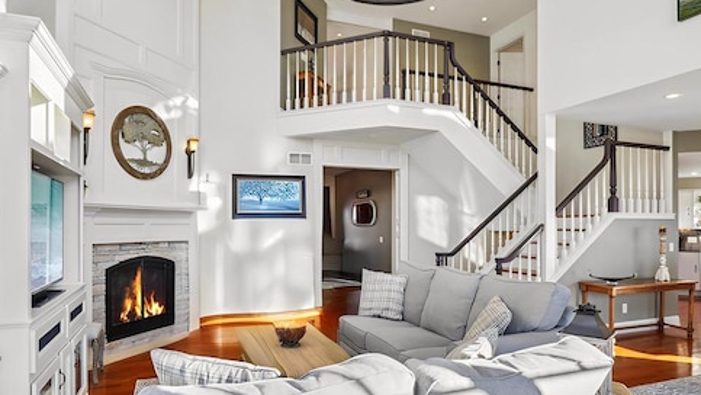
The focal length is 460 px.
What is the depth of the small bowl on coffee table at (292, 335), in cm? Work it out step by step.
Endpoints: (274, 331), (306, 331)
Physical size ≈ 24.6 cm
Size in pixels = 306 − 274 = 32 px
Depth = focal length × physical size / size in pixels = 460 × 24.6 / 32 = 353.6 cm
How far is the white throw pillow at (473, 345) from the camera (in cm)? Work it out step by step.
Endpoints: (446, 357), (498, 331)
Physical size ≈ 26.7 cm
Size in pixels = √((498 − 446)² + (357 − 331)²) = 58 px
Depth = focal length × physical size / size in pixels = 460 × 26.7 / 58 = 211.8 cm
